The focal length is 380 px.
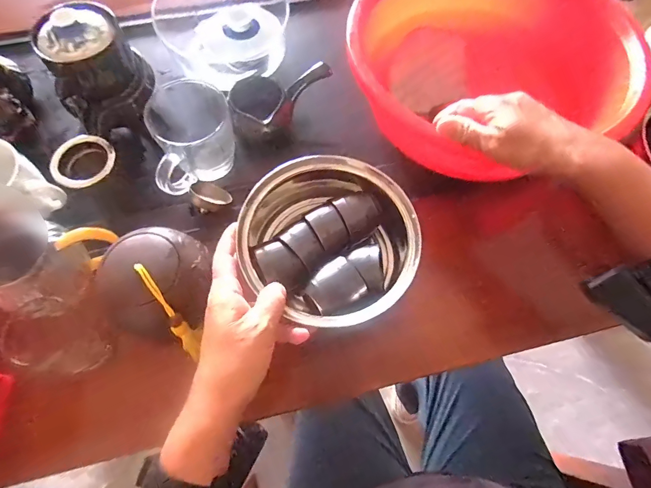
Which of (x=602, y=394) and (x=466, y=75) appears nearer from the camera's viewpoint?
(x=466, y=75)

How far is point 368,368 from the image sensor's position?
1.430ft

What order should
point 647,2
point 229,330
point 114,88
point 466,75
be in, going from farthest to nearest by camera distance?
point 647,2 → point 466,75 → point 114,88 → point 229,330

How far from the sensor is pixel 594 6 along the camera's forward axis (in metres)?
0.457

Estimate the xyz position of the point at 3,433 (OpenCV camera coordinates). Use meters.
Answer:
(-0.312, 0.184, 0.367)

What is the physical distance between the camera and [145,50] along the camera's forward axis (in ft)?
1.830

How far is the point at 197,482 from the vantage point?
0.820ft

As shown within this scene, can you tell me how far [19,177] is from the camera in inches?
15.87

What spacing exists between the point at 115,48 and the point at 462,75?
1.402 ft

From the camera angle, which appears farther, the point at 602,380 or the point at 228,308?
the point at 602,380

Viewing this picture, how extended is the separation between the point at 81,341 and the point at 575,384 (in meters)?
1.202

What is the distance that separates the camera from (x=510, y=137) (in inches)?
12.92

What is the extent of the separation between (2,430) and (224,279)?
280 millimetres

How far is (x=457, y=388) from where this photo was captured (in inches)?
22.82

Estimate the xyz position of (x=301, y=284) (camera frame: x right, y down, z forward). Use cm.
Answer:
(-2.2, 3.7, 34.4)

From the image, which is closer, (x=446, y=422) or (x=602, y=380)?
(x=446, y=422)

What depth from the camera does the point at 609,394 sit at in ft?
3.408

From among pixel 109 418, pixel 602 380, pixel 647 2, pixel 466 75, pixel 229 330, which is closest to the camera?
pixel 229 330

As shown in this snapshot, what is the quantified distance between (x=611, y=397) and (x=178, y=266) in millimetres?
1217

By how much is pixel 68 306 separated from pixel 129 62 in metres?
0.273

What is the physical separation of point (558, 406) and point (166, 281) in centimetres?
115.5

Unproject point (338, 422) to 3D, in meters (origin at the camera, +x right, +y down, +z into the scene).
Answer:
(0.019, 0.249, 0.527)

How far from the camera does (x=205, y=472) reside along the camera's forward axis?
254 mm
